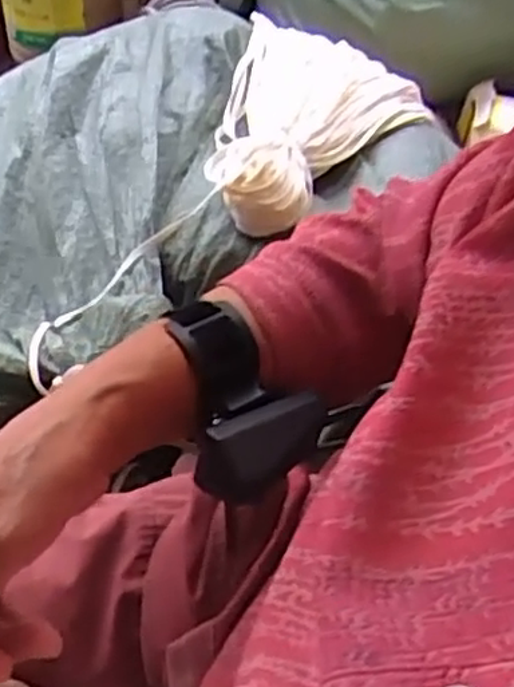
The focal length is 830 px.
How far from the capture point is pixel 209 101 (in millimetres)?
927

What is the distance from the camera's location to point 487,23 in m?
1.281

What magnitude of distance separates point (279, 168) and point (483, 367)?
52.0cm

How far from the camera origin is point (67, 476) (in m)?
0.331

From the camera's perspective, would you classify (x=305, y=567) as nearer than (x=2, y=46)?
Yes

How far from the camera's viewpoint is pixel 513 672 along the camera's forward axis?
234 mm

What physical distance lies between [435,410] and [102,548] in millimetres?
214

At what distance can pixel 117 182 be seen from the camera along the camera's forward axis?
0.875m

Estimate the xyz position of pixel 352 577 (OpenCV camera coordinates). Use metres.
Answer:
(0.031, 0.076, 0.273)

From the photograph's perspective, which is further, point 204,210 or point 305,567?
point 204,210

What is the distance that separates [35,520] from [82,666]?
0.404 feet

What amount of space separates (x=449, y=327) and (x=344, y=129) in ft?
2.051

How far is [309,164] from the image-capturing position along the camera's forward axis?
2.836ft

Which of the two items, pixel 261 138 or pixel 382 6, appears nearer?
pixel 261 138

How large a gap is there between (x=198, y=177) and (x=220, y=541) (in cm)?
52.5

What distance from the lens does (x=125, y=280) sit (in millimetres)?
816

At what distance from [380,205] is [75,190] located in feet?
1.816

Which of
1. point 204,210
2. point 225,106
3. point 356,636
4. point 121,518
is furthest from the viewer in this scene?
point 225,106

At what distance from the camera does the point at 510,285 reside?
1.023 feet

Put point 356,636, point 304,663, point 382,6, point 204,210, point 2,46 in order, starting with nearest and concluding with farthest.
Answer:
point 356,636, point 304,663, point 204,210, point 382,6, point 2,46

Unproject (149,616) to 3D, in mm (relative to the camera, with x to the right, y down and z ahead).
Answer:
(-53, 133, 404)

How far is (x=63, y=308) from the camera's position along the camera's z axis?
0.875 meters

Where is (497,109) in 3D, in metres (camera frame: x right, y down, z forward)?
(0.375, -0.368, 1.326)
